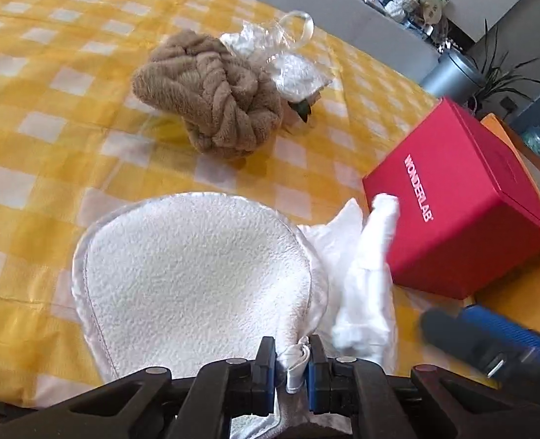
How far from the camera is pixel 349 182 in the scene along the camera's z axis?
0.333 m

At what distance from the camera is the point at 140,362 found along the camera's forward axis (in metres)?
0.147

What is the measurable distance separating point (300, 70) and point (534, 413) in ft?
0.999

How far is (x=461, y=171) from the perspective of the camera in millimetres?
238

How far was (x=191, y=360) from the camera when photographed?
0.499ft

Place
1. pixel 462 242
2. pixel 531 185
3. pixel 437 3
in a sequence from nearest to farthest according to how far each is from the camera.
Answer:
pixel 462 242, pixel 531 185, pixel 437 3

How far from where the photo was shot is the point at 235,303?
16.5 cm

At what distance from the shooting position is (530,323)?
0.882ft

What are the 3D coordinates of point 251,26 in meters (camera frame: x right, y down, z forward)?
(-0.019, -0.178, 0.304)

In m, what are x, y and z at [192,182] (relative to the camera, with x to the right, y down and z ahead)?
(-0.053, -0.026, 0.246)

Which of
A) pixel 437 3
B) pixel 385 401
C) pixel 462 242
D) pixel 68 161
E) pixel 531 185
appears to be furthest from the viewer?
pixel 437 3

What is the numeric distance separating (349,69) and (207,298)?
0.453m

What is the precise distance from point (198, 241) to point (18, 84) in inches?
8.05

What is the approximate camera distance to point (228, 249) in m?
0.175

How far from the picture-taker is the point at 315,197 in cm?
29.7

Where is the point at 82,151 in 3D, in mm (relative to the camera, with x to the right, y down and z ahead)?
(-124, -47, 217)

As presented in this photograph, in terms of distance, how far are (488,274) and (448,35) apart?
211.1cm

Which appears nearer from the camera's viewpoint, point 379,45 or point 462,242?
point 462,242

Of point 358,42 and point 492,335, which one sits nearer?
point 492,335

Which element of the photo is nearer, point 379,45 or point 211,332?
point 211,332

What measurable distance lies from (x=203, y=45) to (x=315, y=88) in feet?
0.336

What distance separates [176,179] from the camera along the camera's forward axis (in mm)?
241

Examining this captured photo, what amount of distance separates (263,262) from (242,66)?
16.0cm
